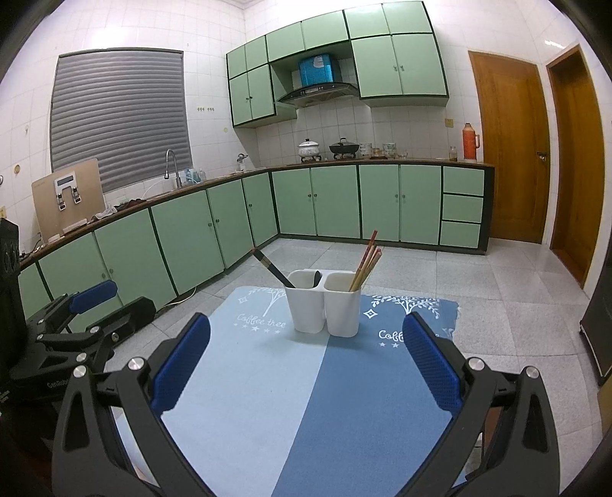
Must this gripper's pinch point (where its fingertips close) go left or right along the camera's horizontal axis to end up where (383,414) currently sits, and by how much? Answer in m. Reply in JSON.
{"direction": "right", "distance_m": 0.118}

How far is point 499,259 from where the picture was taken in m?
1.541

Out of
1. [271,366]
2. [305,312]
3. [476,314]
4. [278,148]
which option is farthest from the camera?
[278,148]

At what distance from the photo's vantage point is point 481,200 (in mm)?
1492

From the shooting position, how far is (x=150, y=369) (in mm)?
67

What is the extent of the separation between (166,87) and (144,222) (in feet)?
4.859

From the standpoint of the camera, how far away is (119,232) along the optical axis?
3.635 ft

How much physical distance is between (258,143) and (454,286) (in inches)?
110.83

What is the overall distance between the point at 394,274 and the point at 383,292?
0.251m

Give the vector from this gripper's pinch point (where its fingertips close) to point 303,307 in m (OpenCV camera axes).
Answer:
(-0.009, 0.079, 0.331)

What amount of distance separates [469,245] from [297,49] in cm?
248.4

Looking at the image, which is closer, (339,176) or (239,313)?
(239,313)

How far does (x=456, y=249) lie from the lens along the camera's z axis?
5.788ft

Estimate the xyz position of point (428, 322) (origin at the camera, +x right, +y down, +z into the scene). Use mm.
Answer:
(273, 162, 460)

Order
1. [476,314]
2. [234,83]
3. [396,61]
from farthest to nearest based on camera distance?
[234,83] > [396,61] > [476,314]

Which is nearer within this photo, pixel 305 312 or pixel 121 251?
pixel 305 312

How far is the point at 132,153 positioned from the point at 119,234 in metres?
0.905

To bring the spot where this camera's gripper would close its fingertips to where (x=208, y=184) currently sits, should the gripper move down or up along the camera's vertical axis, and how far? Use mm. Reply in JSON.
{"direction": "up", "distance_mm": 551}

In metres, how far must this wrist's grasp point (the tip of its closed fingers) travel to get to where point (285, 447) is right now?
0.283

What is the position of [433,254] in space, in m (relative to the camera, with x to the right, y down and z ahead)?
(1.091, 0.039, 1.827)

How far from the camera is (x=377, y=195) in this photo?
1943 millimetres

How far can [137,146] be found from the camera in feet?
4.948

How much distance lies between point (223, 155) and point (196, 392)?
2584 mm

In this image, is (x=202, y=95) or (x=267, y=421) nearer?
(x=267, y=421)

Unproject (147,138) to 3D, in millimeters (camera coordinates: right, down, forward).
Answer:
(-1440, -1007, 1580)

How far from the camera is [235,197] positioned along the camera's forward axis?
77.06 inches

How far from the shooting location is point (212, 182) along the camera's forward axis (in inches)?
67.13
